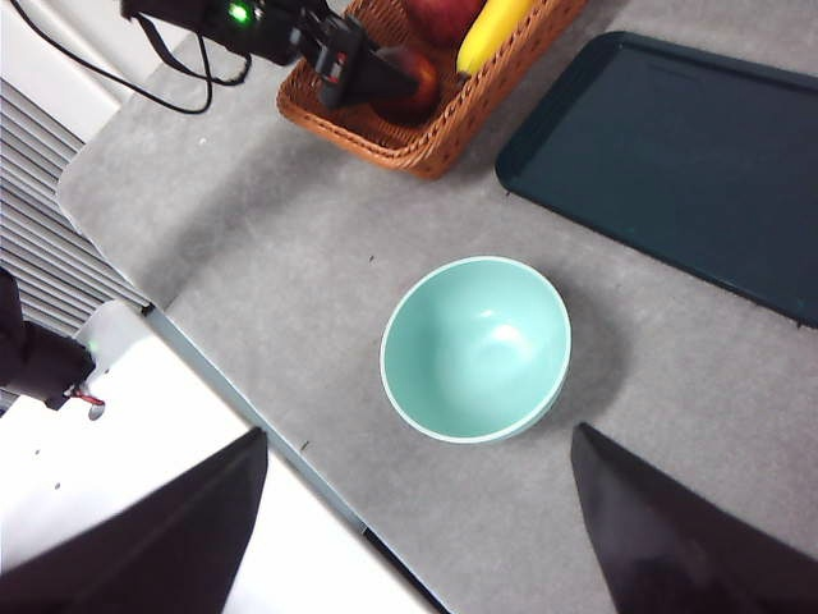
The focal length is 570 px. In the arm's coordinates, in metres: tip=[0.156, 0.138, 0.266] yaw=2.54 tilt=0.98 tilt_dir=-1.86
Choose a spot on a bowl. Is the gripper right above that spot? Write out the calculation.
Bowl: at (476, 349)
Spot straight below the gripper: (602, 574)
Error right in the image ~ -0.061 m
Error up in the image ~ 0.142 m
Image right, in the arm's axes = (cos(yaw), sin(yaw)) = (cos(2.54), sin(2.54)) = (-0.824, 0.566)
Image up, in the arm's axes = (-sin(yaw), cos(yaw)) = (-0.566, -0.824)
Move = error right * image right + error up * image up = -0.061 * (-0.824, 0.566) + 0.142 * (-0.566, -0.824) = (-0.030, -0.152) m
Target = tip + move = (0.156, 0.138) + (-0.030, -0.152) = (0.126, -0.014) m
Length of the move = sqrt((-0.030)**2 + (-0.152)**2) = 0.155 m
Lined up (within 0.02 m)? 0.155 >= 0.02, so no
